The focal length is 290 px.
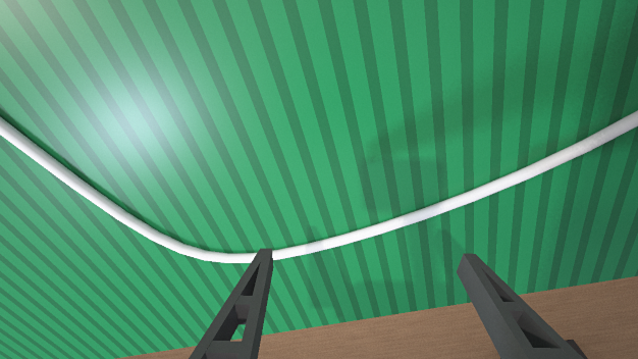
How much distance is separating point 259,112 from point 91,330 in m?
0.213

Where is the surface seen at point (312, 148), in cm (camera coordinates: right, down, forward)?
(-0.3, -1.4, 13.2)

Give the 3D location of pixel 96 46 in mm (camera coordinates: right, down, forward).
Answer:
(-86, -51, 110)

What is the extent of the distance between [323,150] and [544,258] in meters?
0.145

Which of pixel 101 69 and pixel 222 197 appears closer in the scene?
pixel 101 69

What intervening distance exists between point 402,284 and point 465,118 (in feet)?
0.349

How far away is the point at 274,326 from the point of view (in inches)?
7.94

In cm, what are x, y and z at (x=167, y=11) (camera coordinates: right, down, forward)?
(-5.5, -6.1, 10.4)

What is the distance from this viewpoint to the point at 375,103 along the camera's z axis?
121 mm

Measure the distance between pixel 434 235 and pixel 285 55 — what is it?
0.119 m

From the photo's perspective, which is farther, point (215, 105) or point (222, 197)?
point (222, 197)

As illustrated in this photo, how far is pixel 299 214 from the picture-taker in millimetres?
151

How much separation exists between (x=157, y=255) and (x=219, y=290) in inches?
1.71

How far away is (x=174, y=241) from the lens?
15.8 centimetres

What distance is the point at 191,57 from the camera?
112mm

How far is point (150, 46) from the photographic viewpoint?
0.110 m

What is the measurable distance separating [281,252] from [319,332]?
1513mm

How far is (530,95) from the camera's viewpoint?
0.119m

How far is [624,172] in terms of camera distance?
137 mm

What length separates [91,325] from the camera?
0.203m
